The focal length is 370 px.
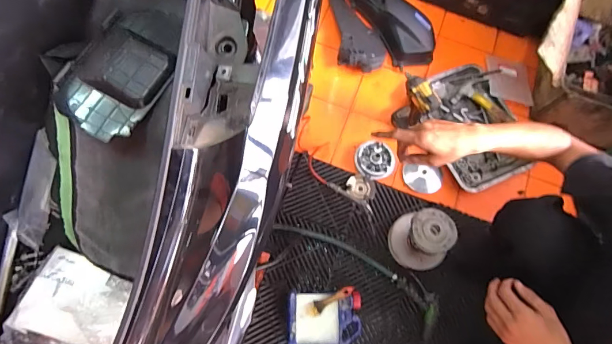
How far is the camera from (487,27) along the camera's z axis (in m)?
1.291

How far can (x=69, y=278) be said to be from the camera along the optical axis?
1.605 feet

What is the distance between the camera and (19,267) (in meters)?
0.528

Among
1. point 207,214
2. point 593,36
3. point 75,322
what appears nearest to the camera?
point 207,214

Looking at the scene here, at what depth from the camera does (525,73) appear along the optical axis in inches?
48.83

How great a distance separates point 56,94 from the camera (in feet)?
1.426

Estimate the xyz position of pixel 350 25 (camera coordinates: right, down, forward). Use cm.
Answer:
(15.0, -49.3, 125.4)

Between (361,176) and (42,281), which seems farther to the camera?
(361,176)

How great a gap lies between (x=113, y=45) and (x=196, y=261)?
10.98 inches

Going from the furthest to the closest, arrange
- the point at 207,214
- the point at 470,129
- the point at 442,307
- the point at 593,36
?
the point at 593,36
the point at 442,307
the point at 470,129
the point at 207,214

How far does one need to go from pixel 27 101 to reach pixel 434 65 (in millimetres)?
1238

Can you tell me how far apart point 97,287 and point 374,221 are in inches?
29.27

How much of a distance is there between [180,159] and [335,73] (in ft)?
3.197

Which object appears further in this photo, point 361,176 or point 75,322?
point 361,176

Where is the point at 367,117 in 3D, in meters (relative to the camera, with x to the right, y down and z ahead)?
(0.192, -0.169, 1.157)

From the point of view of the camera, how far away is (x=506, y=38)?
4.229 ft

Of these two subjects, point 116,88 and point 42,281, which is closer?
point 116,88

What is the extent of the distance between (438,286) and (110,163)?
895 mm

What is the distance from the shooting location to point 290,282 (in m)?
1.021

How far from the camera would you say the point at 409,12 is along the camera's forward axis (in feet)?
3.903

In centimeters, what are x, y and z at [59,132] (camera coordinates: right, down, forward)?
(-30.1, -4.8, 45.6)

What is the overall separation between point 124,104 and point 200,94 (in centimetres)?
14.1

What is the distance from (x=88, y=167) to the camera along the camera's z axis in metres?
0.451
